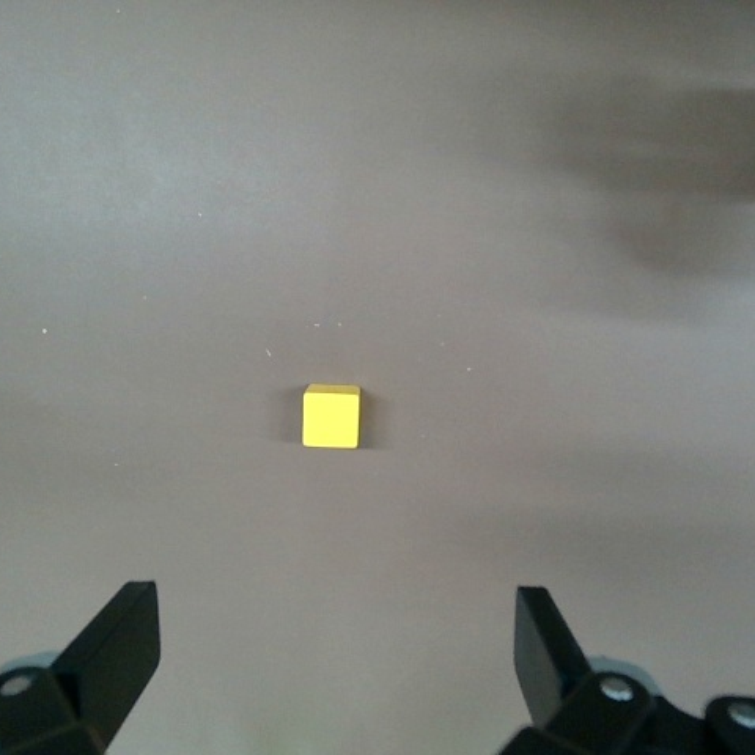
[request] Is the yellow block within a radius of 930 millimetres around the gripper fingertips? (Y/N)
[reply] Y
